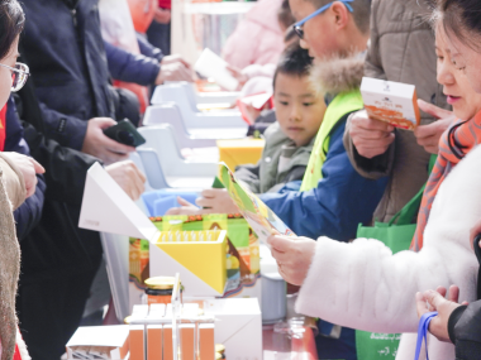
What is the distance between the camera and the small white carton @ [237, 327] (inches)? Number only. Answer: 77
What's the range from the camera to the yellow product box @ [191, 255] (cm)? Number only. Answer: 204
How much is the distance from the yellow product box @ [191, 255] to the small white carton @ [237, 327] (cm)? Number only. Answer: 15
